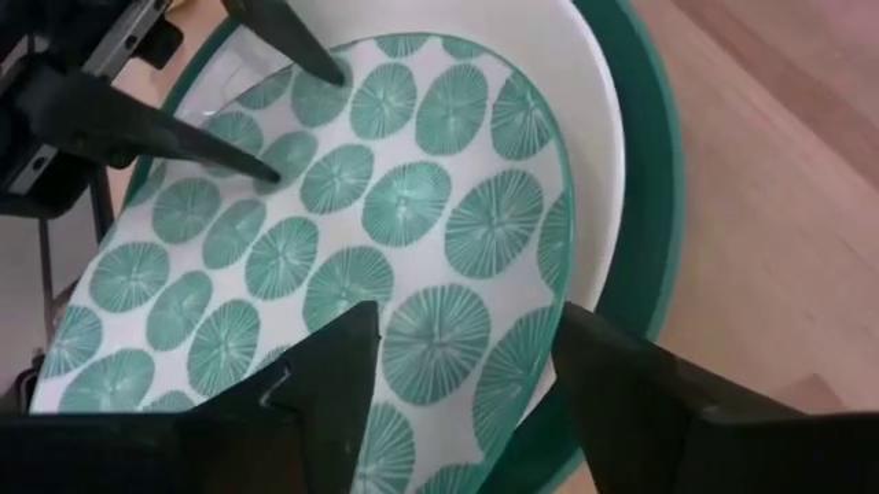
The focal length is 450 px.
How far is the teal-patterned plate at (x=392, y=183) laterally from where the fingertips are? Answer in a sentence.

The TCP must translate sideways to align with the teal-patterned plate at (x=392, y=183), by 30 millimetres left.

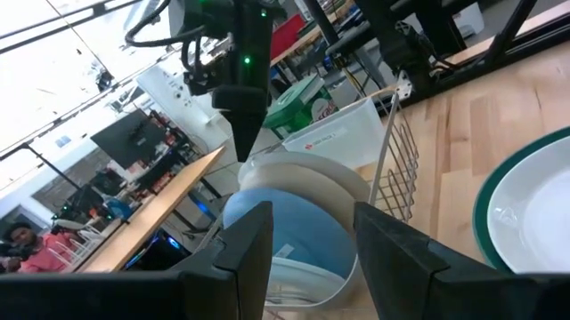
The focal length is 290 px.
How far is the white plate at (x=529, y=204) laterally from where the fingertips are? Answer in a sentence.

The TCP must translate sideways to align with the white plate at (x=529, y=204), by 248 millimetres right.

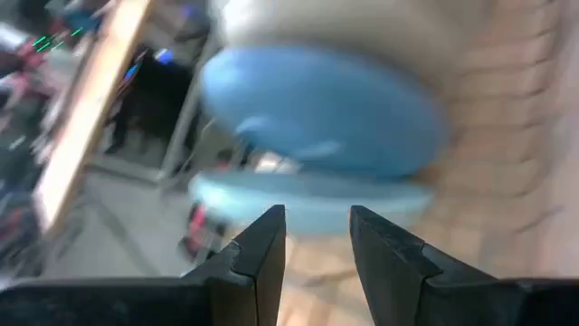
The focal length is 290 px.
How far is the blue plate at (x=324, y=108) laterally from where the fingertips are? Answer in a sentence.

The TCP must translate sideways to align with the blue plate at (x=324, y=108), by 7 millimetres right.

